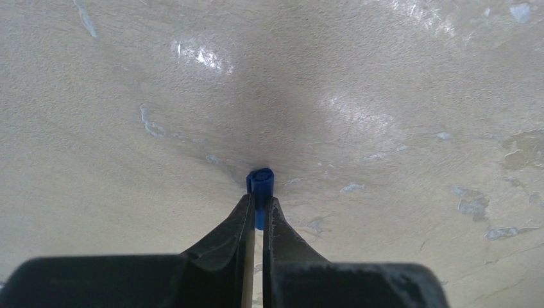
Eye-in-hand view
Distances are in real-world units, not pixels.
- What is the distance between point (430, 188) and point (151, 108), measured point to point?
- 149 millimetres
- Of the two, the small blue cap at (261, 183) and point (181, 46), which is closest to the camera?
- Point (181, 46)
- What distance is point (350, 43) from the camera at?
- 105 millimetres
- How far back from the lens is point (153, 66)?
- 114 millimetres
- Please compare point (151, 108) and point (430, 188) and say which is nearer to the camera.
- Point (151, 108)
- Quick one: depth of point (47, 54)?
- 112 millimetres
